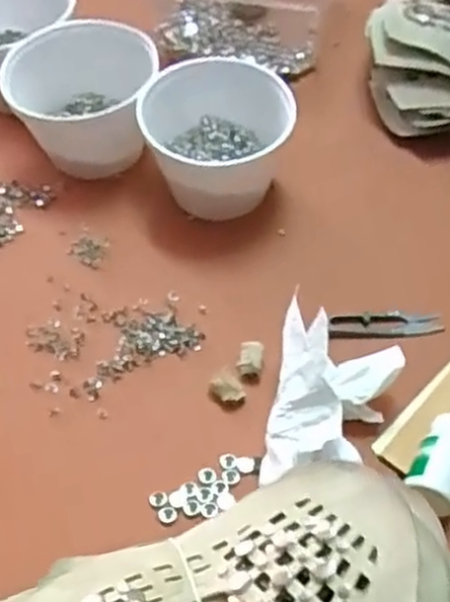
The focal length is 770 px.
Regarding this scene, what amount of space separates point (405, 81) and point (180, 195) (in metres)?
0.243

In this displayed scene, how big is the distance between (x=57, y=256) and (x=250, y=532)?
0.344 meters

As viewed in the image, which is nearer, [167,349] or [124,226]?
[167,349]

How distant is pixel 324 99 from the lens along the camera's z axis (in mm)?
808

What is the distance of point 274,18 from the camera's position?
0.866m

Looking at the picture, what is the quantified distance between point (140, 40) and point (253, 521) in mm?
478

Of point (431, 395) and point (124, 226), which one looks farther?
point (124, 226)

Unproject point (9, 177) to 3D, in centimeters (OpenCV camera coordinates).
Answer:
(-19.5, -10.6, 74.6)

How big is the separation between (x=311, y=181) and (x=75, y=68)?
0.237 meters

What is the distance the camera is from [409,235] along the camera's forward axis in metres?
0.684

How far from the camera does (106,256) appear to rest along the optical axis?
0.685 metres

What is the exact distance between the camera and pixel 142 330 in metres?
0.628

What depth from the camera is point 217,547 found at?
0.434 m

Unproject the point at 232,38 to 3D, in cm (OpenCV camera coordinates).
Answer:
(0.9, -25.7, 85.2)

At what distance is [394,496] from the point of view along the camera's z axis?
0.404 metres

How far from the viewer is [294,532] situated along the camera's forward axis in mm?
411

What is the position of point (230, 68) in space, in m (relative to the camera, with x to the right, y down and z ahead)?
(0.006, -0.191, 0.712)

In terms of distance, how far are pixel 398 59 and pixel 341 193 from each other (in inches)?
5.18

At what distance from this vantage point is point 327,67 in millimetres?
833

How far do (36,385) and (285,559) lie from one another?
0.279m
